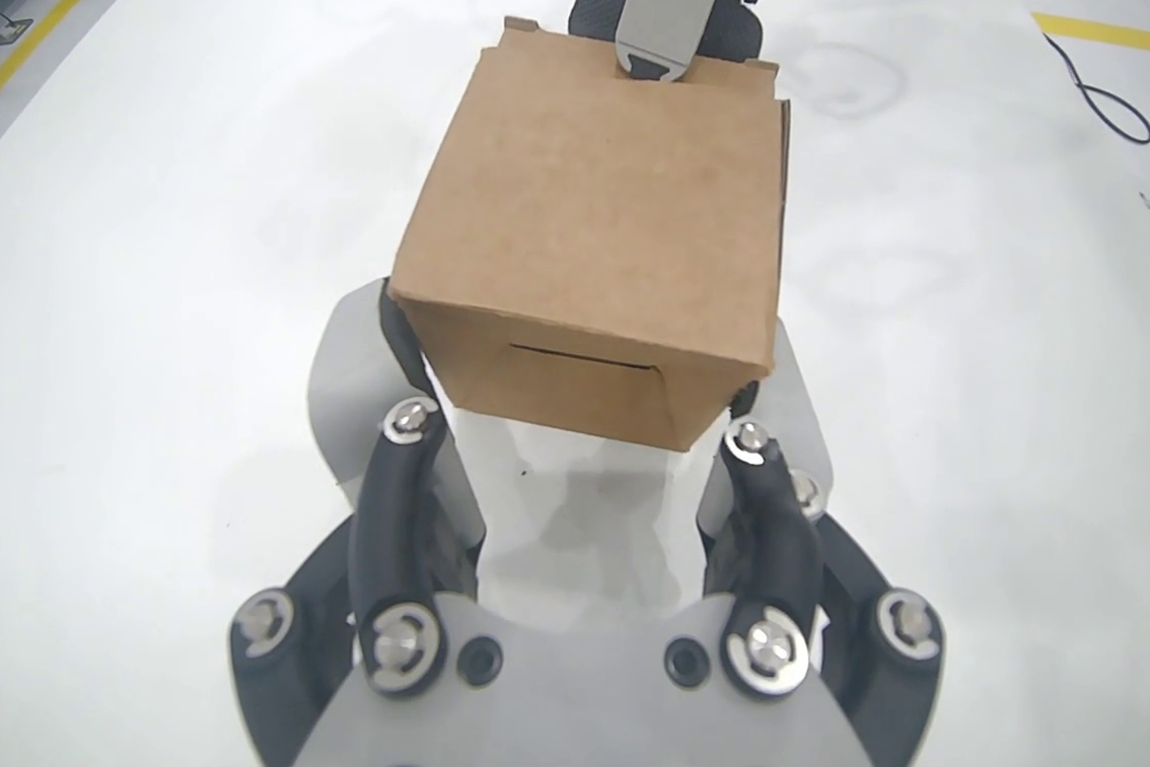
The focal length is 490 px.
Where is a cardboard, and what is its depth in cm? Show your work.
Position in the image: (590, 257)
Endpoints: (418, 202), (779, 266)
Span in the image = sqrt((779 - 418)^2 + (266 - 202)^2) = 367 px
Real span: about 7.6 cm
Distance from the camera = focal length * real span / span in the image = 490 * 7.6 / 367 = 10.1 cm
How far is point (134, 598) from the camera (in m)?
0.138
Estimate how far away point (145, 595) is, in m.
0.138
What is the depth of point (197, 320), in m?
0.183
